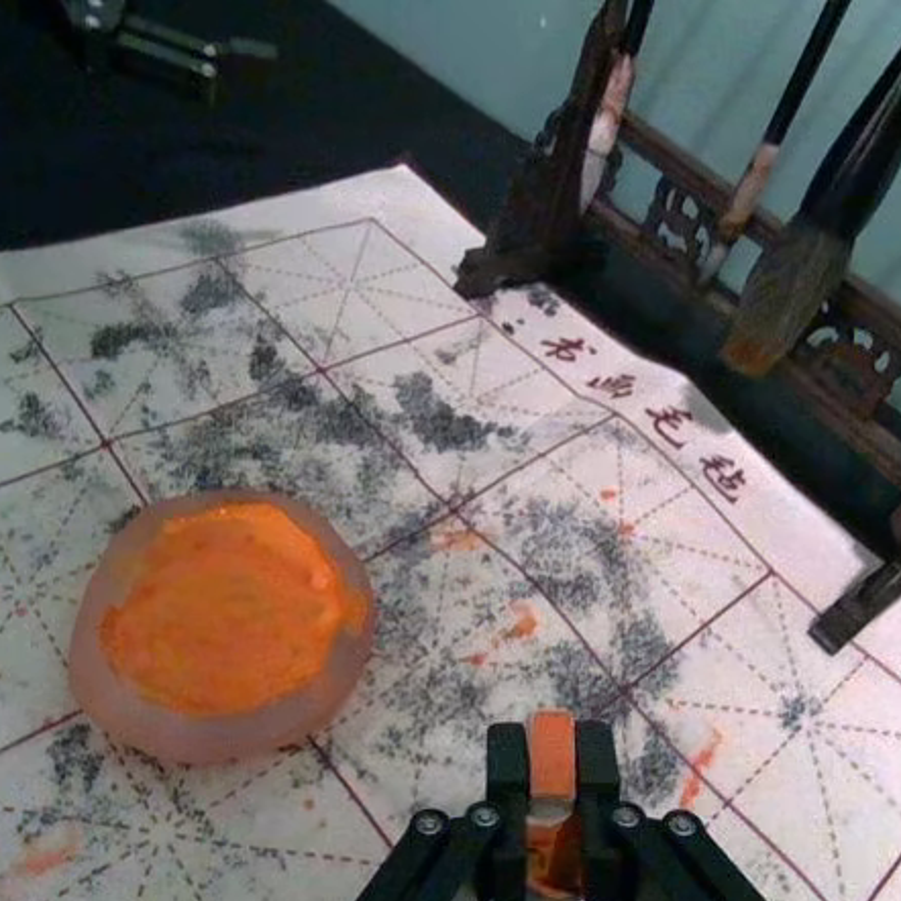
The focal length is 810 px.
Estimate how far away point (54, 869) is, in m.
0.217
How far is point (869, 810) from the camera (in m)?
0.277
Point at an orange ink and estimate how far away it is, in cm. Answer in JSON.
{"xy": [233, 616], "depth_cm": 26.3}
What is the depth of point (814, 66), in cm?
28.7
